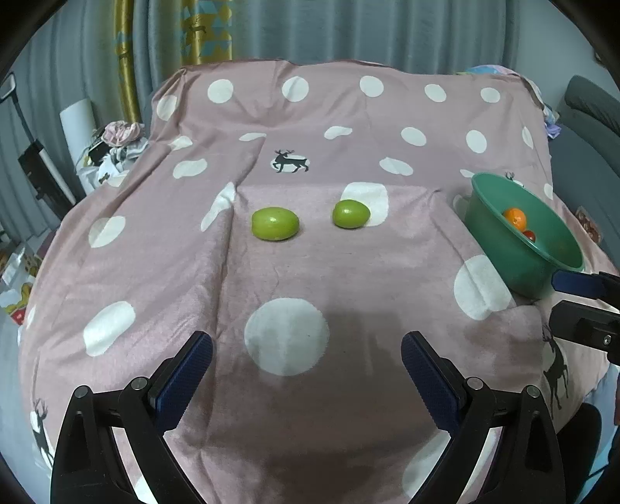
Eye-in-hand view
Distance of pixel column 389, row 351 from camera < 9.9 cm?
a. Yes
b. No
b
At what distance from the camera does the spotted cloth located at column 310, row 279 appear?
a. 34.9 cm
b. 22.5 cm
b
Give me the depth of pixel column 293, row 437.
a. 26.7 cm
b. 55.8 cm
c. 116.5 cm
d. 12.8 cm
d
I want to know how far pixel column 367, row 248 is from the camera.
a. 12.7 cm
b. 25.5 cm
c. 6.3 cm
b
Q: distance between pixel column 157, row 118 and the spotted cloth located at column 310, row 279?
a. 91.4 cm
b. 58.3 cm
b
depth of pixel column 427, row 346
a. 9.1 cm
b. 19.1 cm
a
